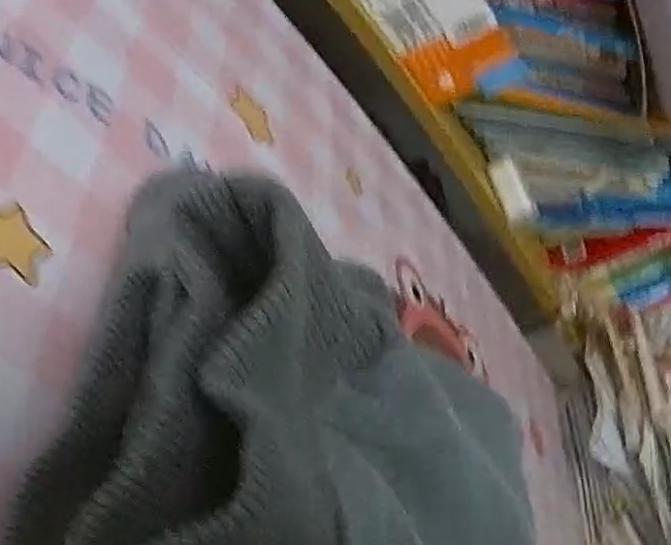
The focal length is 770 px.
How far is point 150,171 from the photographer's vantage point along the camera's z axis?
0.28 m

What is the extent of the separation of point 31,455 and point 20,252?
60 mm

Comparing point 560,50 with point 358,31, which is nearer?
point 358,31

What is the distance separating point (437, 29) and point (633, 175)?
28.9 cm

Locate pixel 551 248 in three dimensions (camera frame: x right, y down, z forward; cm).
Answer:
(23.6, -3.0, 81.5)

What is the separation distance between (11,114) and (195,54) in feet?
0.49

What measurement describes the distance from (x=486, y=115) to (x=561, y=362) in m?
0.28

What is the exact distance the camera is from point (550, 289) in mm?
744

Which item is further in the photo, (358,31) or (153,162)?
(358,31)

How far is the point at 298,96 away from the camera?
0.46m

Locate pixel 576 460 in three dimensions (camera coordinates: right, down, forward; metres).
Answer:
(0.252, 0.183, 0.747)

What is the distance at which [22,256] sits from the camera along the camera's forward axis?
204 millimetres

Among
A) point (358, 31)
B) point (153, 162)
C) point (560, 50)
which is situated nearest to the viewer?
point (153, 162)

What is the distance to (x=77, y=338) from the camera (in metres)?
0.21

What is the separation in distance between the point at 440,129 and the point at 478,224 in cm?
15.6

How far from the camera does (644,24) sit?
0.59 m

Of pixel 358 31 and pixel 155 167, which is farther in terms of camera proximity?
pixel 358 31

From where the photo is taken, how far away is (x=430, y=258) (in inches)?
21.80

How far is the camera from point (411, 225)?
547 millimetres

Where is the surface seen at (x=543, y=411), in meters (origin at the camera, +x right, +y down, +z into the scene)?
(0.200, 0.125, 0.704)

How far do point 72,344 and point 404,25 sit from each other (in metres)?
0.42

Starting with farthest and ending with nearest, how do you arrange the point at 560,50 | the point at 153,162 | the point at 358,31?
1. the point at 560,50
2. the point at 358,31
3. the point at 153,162

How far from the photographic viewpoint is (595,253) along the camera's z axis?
31.45 inches
